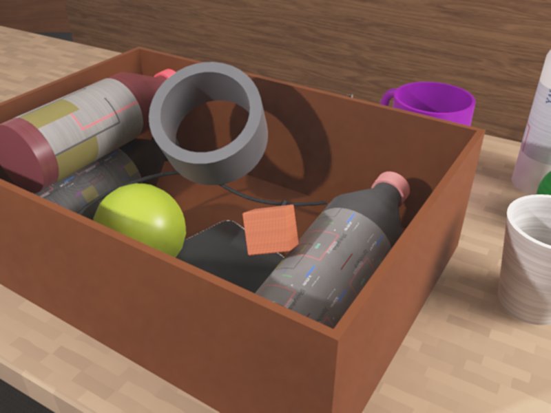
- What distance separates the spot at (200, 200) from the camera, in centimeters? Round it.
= 57
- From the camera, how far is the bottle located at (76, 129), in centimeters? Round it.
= 45
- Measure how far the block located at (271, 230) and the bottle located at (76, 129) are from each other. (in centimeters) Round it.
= 20
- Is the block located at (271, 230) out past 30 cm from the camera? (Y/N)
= Y.
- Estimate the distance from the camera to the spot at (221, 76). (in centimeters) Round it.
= 48
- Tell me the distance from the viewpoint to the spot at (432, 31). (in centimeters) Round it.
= 99
